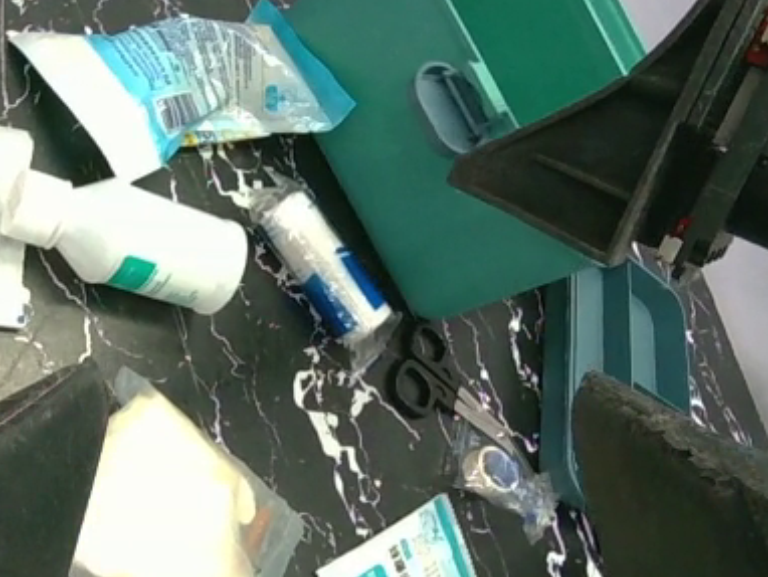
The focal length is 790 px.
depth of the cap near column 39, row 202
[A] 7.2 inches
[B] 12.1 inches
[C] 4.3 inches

B

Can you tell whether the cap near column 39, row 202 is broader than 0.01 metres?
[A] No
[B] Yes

B

